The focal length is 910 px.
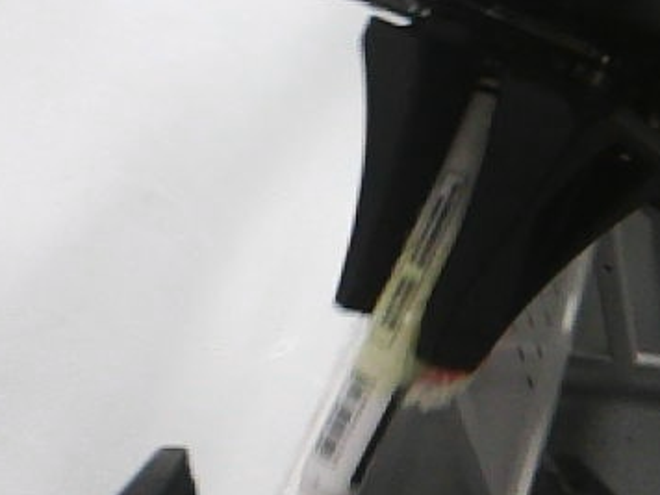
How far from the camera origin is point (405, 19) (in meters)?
0.21

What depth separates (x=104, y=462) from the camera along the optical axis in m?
0.37

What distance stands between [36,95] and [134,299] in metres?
0.11

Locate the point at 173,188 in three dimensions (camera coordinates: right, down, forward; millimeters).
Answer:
(-76, -29, 445)

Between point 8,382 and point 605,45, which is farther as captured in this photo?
point 8,382

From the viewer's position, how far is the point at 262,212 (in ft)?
1.50

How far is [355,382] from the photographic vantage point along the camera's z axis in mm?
205

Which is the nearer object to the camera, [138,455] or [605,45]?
[605,45]

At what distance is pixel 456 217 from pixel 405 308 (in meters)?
0.02

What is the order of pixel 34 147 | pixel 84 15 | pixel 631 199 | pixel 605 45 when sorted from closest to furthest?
1. pixel 605 45
2. pixel 631 199
3. pixel 34 147
4. pixel 84 15

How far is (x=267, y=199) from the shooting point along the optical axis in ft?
1.52

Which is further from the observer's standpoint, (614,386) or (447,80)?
(614,386)

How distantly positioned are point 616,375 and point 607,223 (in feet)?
4.08

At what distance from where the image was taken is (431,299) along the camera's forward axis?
19.8 centimetres

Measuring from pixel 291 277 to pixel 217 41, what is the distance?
0.14 metres

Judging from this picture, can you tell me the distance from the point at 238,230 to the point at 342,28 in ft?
0.53

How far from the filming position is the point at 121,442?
0.38m

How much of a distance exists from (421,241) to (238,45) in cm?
33.1

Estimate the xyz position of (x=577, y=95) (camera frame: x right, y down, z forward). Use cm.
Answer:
(4.7, -2.9, 17.2)

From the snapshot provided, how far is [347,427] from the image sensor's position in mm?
205

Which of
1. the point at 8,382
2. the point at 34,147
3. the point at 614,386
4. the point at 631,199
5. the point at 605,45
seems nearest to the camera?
the point at 605,45

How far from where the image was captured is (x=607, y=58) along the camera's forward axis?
0.18 metres

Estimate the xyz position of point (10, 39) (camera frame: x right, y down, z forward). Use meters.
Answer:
(-0.155, -0.101, 0.454)
